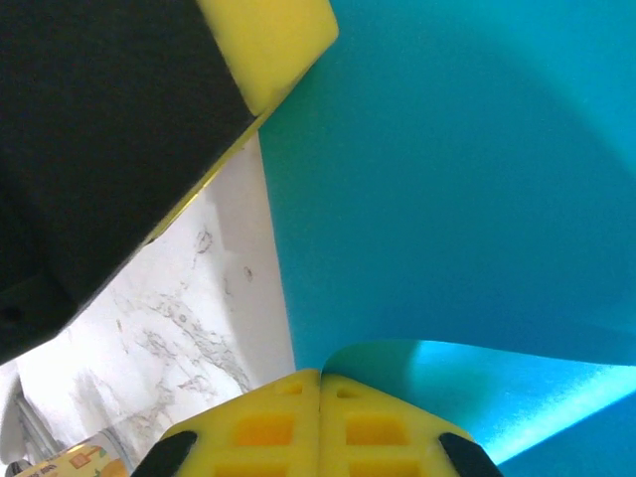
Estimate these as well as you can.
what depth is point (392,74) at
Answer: 0.083 m
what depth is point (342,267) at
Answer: 0.103 m
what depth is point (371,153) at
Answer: 0.090 m
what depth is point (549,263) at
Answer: 0.072 m
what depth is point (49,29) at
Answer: 0.046 m
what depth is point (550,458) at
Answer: 0.081 m
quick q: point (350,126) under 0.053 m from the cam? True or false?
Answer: False
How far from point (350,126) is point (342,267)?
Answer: 0.036 m
